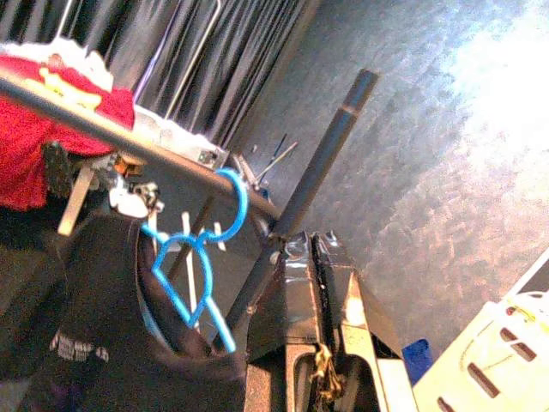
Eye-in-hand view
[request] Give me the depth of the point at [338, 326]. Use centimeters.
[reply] 7.0 centimeters.
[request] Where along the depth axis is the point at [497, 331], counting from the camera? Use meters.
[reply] 0.965 meters.
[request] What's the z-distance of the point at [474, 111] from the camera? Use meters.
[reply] 1.650 meters.
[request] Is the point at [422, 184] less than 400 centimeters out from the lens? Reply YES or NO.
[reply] YES.
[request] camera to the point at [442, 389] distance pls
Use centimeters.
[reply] 103.3 centimeters.
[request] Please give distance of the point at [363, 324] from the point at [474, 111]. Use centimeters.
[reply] 189.8 centimeters.
